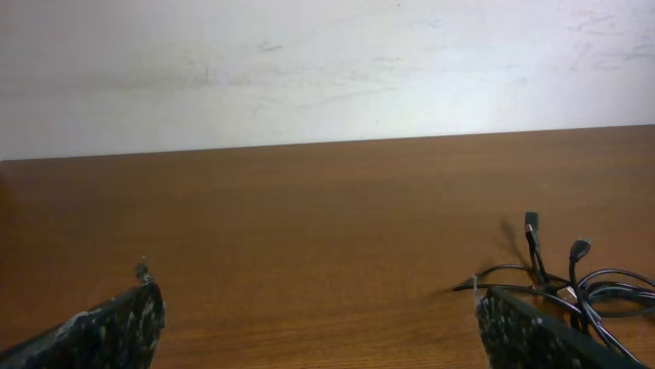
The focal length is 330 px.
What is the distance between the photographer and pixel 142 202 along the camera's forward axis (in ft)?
1.533

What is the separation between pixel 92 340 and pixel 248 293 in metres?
0.264

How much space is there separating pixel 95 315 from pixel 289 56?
53.7cm

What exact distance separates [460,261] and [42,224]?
0.517m

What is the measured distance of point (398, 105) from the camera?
0.607m

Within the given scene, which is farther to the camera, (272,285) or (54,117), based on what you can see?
(54,117)

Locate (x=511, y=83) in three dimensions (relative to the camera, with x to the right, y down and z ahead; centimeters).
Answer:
(33.3, -18.5, 60.1)

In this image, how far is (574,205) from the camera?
42.8 cm

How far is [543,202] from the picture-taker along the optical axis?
437 mm

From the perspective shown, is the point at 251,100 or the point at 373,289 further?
the point at 251,100

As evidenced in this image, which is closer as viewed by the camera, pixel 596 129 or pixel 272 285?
pixel 272 285

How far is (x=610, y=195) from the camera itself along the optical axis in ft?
1.465

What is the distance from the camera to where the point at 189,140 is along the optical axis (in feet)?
2.004

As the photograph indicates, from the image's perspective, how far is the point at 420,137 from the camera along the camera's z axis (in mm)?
634

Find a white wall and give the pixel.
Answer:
[308,62]

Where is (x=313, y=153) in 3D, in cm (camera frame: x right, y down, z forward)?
(-2.6, -5.6, 58.9)

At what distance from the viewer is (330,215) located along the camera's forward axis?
42.6cm

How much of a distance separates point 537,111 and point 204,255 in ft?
2.098
